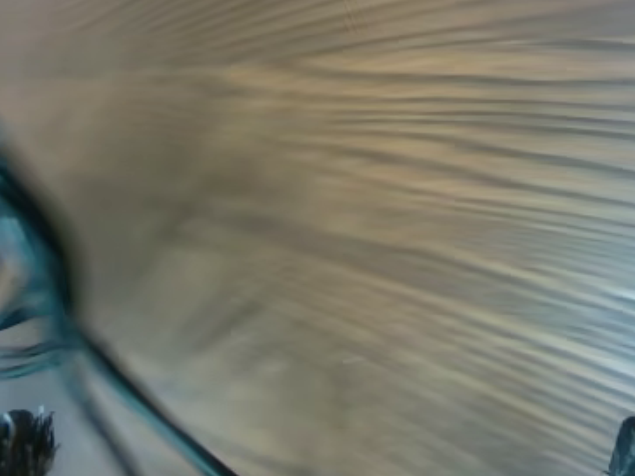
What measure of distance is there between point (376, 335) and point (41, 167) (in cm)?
35.8

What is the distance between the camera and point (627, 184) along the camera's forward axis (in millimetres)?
152

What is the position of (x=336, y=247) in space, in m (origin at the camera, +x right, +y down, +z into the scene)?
(0.008, 0.004, 0.224)

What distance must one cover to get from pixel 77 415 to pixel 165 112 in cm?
19.8

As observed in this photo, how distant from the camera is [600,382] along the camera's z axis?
151 mm

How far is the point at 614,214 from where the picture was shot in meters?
0.15

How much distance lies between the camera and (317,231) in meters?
0.23

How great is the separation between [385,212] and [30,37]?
44.5 cm

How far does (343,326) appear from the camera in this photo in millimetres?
218

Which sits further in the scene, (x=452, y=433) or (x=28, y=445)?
(x=452, y=433)

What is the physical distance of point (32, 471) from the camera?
0.09 m

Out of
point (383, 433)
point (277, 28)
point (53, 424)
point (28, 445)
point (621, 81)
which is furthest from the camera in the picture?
point (53, 424)

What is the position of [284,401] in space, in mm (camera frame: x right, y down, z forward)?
(-13, 68, 236)

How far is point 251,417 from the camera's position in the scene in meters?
0.25

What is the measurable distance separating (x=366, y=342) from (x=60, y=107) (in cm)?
34.6

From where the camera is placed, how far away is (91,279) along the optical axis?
0.37 meters

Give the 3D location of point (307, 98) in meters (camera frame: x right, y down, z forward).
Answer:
(-0.004, -0.060, 0.246)

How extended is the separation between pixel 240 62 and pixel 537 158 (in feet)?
0.55

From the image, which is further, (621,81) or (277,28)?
(277,28)

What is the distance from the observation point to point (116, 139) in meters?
0.37

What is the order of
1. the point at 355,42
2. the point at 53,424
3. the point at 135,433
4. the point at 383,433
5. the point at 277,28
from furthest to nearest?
the point at 53,424 → the point at 135,433 → the point at 277,28 → the point at 355,42 → the point at 383,433

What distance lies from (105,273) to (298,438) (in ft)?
0.62

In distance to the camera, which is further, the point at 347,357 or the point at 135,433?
the point at 135,433
